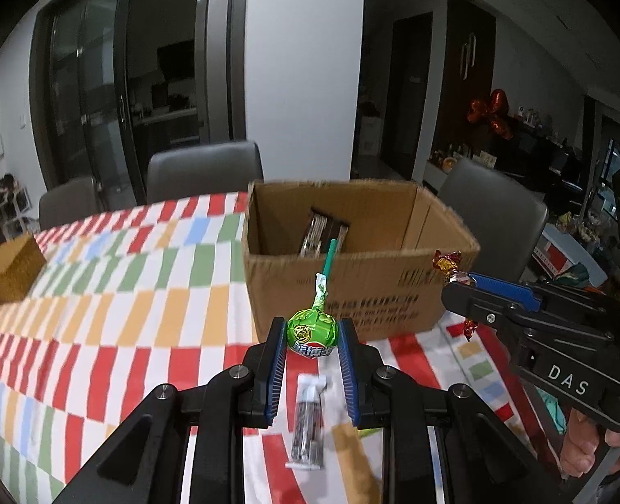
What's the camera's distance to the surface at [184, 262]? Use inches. It's about 16.0 in away.
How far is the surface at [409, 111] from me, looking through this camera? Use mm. 2490 mm or so.
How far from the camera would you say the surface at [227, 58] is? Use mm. I'd estimate 962 mm.
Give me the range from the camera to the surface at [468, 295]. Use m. Its depth is about 0.120 m.
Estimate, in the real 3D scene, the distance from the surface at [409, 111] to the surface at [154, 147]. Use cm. Best guess: 327.5 cm.
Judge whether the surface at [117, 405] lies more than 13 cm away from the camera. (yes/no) Yes.
